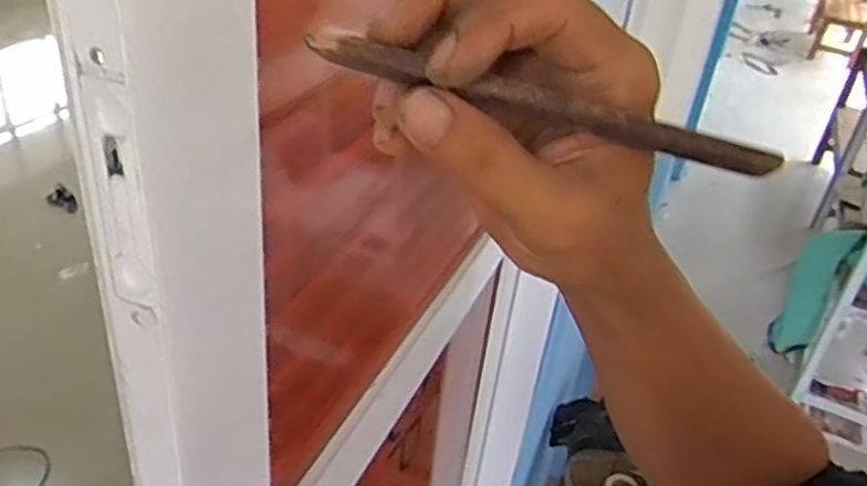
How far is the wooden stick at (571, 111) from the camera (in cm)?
24.4
